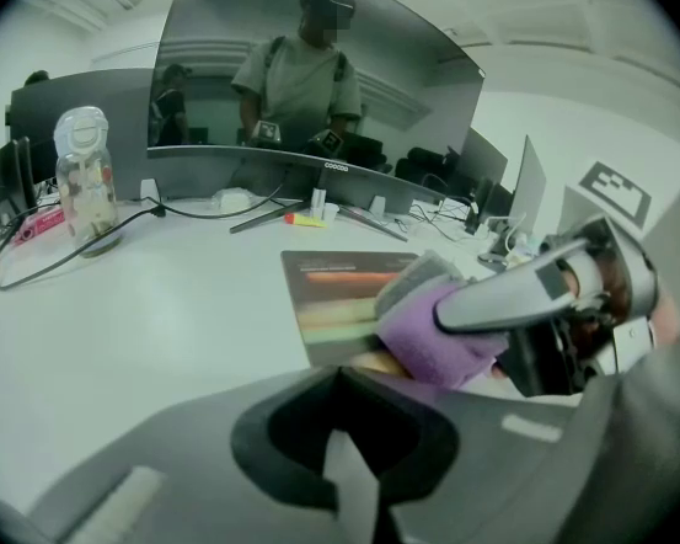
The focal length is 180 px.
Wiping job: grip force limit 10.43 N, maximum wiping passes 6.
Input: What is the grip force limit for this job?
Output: The grip force limit is 10.43 N.
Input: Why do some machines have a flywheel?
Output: A flywheel stores rotational energy and helps keep the machine's speed steady.
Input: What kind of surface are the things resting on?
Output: A white desktop
Input: Tell me the distance from the camera to pixel x=308, y=147. Report lengths in centimetres.
Output: 26.9 cm.
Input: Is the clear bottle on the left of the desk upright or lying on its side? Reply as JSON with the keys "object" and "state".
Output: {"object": "bottle", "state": "upright"}
Input: What's the range from the camera to the cloth at x=421, y=341? Report lengths in centimetres.
Output: 10.6 cm.
Input: Who's farther from the camera here, pixel x=348, y=248 or pixel x=303, y=348?
Output: Pixel x=348, y=248.
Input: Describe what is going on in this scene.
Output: A gripper on the right is holding a soft cloth over a dark, colourfully striped flat item on a white desk. A curved monitor stands behind it, with a person reflected in its dark screen. A clear bottle, cables and a few small items are also on the desk.
Input: Which is nearer to us in this shot, pixel x=353, y=182 or pixel x=214, y=270?
Output: Pixel x=214, y=270.
